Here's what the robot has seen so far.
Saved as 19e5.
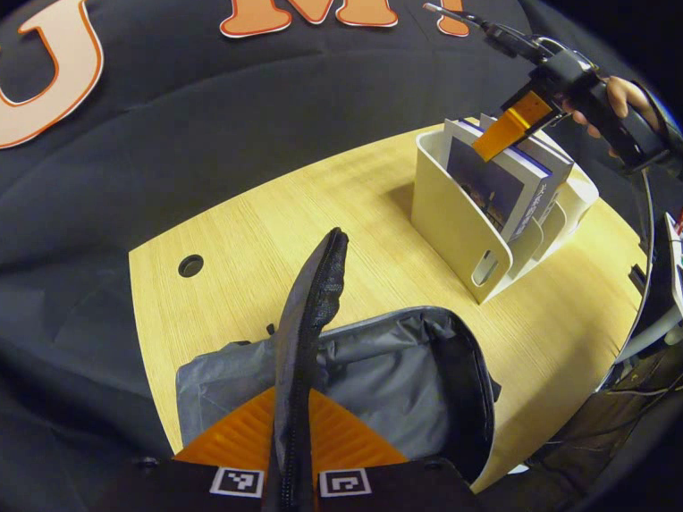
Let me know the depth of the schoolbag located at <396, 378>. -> 34.6 cm
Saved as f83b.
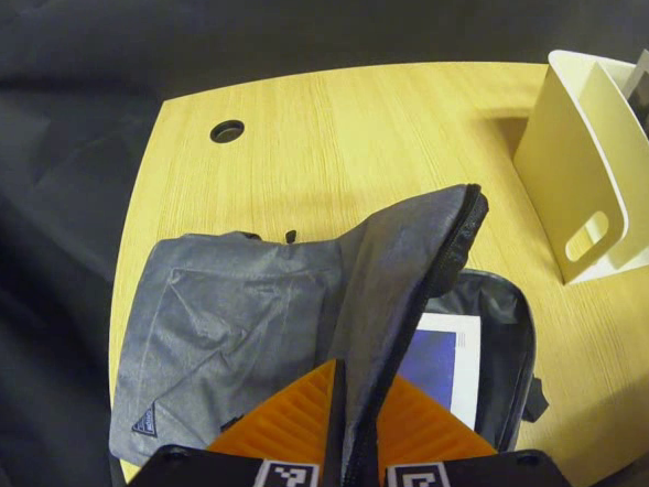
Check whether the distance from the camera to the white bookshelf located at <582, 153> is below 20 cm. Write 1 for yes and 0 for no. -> 0
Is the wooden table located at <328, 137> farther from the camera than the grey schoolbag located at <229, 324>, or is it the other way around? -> The wooden table
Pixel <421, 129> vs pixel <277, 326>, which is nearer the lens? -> Pixel <277, 326>
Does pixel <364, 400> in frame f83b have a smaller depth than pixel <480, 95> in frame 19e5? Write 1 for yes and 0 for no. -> 1
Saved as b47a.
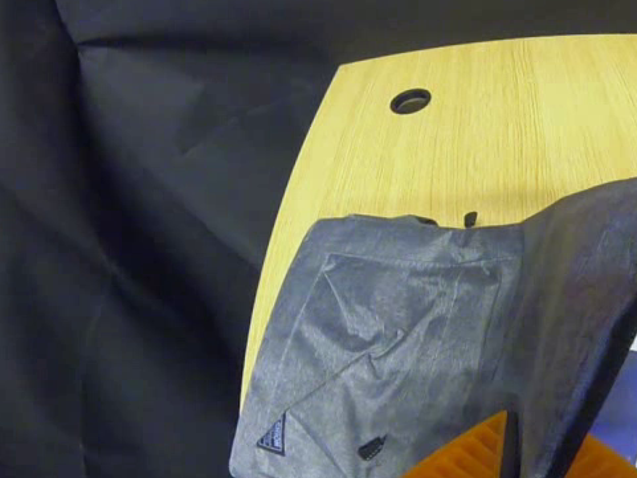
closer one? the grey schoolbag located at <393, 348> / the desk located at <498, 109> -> The grey schoolbag
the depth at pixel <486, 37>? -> 54.9 cm
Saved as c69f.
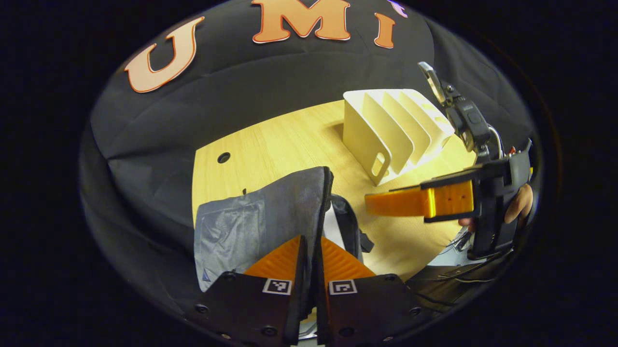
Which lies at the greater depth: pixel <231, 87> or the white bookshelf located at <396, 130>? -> Pixel <231, 87>
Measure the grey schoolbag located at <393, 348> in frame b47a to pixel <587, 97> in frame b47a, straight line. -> 41.7 cm
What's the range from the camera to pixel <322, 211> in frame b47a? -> 51.5 cm
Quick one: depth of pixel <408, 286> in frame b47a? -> 36.4 cm
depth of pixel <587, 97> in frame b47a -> 42.5 cm
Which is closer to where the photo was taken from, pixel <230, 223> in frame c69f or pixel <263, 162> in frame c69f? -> Pixel <230, 223> in frame c69f
